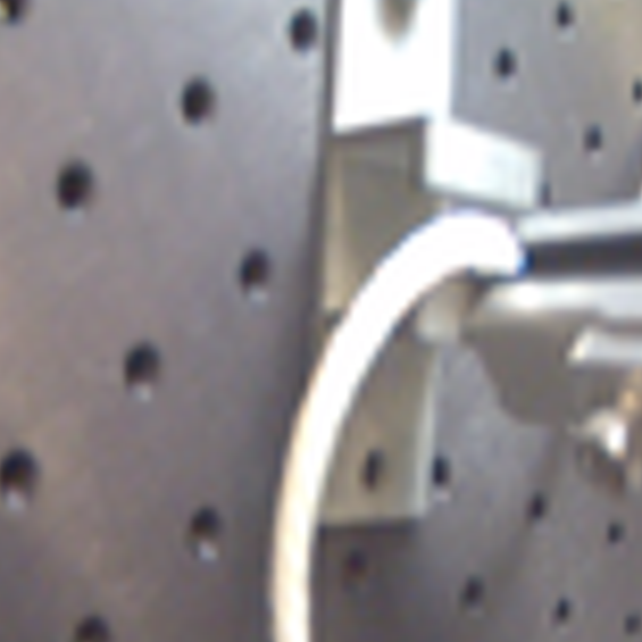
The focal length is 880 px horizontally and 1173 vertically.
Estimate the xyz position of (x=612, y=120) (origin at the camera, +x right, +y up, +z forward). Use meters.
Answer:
(0.075, 0.039, 0.215)

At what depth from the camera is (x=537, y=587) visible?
203 millimetres

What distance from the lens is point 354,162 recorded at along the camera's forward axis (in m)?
0.16

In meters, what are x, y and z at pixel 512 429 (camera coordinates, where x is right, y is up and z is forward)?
(0.043, -0.018, 0.195)

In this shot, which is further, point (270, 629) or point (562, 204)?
point (562, 204)

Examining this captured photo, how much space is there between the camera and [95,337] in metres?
0.14

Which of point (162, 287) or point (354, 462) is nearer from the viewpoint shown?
point (162, 287)

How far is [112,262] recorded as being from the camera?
13.7 cm

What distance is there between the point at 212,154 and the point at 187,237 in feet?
0.04

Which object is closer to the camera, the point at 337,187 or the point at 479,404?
the point at 337,187

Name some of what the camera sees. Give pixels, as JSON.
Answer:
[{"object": "cable", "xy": [304, 487]}]

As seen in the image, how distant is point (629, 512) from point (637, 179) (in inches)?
2.66

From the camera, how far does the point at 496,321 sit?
0.425ft

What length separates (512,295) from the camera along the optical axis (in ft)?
0.42

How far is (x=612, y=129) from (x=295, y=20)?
9.5 cm

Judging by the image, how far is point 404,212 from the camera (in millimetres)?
164

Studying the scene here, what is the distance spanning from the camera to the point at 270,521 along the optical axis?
6.19 inches

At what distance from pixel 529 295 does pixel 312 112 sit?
5.4 cm
